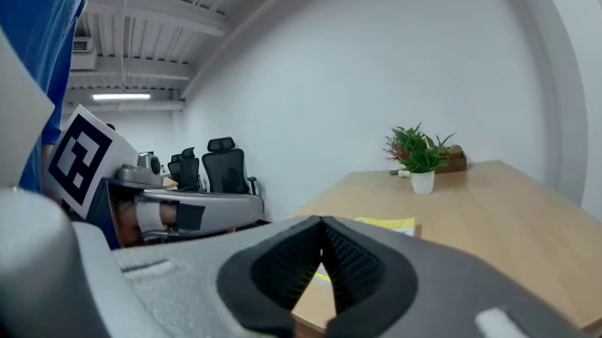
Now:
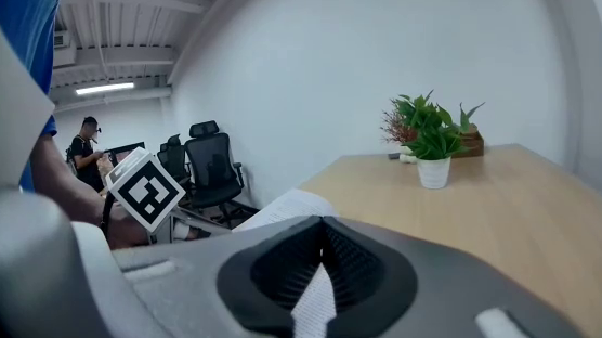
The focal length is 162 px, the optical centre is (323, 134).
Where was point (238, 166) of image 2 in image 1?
[253, 180]
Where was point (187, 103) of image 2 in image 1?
[200, 117]
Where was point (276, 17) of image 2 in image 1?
[294, 50]
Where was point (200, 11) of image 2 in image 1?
[221, 35]
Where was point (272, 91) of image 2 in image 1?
[289, 114]
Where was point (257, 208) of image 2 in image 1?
[269, 220]
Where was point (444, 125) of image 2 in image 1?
[429, 147]
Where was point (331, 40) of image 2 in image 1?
[343, 75]
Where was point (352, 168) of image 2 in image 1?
[360, 182]
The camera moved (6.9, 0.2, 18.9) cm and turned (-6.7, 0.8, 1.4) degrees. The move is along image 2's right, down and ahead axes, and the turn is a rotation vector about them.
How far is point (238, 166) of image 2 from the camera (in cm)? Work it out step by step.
In image 1: (253, 180)
Lens distortion: too large to triangulate
Estimated depth ≈ 154.1 cm
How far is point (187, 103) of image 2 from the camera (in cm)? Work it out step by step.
In image 1: (200, 117)
Lens distortion: too large to triangulate
Estimated depth ≈ 233.8 cm
